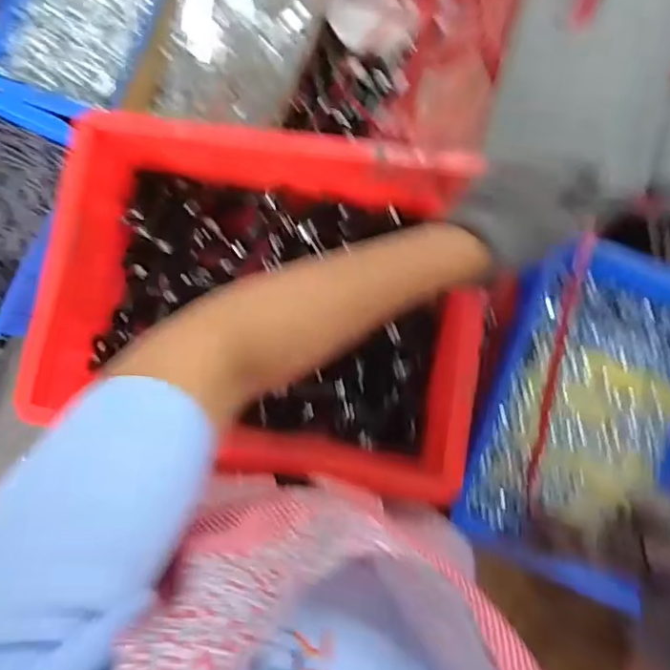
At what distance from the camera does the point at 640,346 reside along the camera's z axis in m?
0.635

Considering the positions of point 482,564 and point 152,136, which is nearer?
point 152,136

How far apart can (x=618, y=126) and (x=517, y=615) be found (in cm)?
74.7

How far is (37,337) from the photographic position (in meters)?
0.511

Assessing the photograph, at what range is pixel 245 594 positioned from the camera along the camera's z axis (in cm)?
23.0

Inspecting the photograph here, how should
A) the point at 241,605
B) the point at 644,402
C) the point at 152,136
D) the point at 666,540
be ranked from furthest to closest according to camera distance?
the point at 644,402 → the point at 152,136 → the point at 666,540 → the point at 241,605

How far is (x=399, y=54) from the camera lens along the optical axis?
2.141ft

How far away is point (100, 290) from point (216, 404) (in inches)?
12.78

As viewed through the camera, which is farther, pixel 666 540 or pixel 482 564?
pixel 482 564

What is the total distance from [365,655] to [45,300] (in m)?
0.429

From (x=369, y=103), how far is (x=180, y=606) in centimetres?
57.8

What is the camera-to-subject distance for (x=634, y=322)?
0.635m

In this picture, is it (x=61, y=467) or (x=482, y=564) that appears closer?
(x=61, y=467)

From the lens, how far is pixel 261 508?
341 mm

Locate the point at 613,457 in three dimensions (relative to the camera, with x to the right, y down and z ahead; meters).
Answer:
(0.274, 0.118, 0.619)

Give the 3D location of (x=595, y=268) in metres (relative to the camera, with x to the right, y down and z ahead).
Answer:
(0.270, -0.076, 0.634)

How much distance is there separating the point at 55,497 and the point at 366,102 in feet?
1.819

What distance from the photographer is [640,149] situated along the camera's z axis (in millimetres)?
536

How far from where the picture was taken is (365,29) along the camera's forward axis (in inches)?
25.14

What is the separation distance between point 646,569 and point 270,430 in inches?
13.90

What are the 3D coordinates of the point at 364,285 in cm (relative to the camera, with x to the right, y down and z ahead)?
(1.6, -3.5, 37.9)

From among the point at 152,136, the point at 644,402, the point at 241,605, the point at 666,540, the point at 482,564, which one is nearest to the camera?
the point at 241,605

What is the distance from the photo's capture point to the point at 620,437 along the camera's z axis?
62.1 cm
